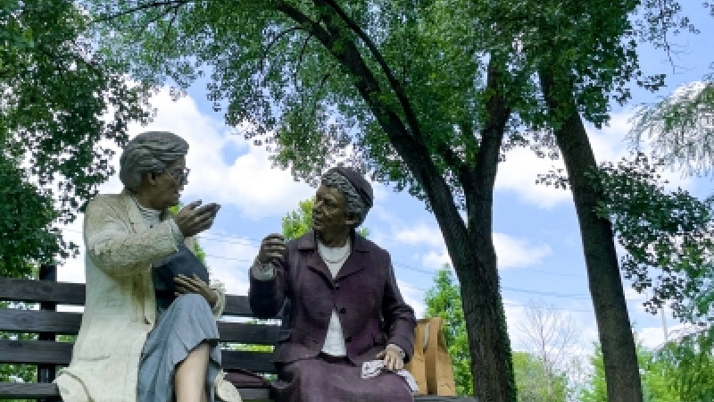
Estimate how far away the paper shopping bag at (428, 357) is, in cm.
514.8
